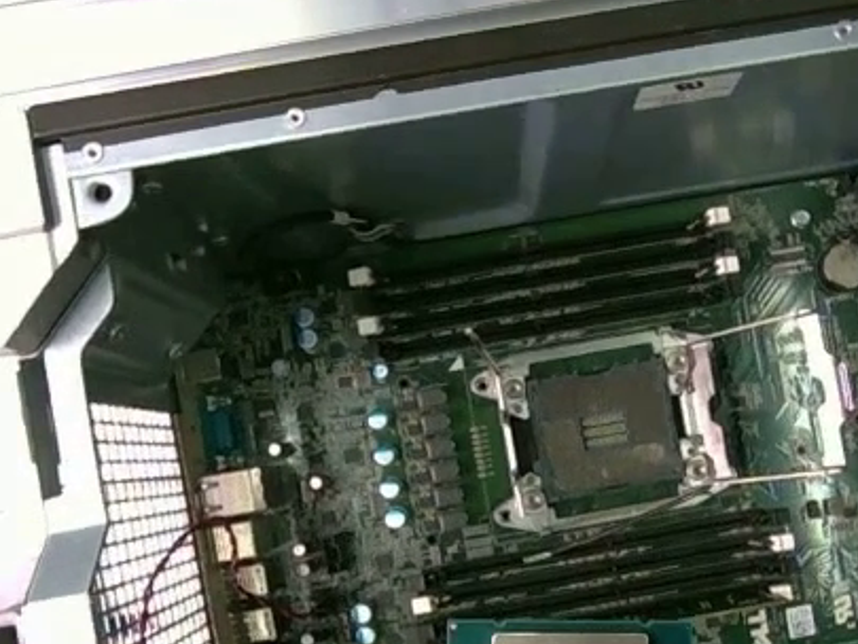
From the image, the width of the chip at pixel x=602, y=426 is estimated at 5.9 cm.
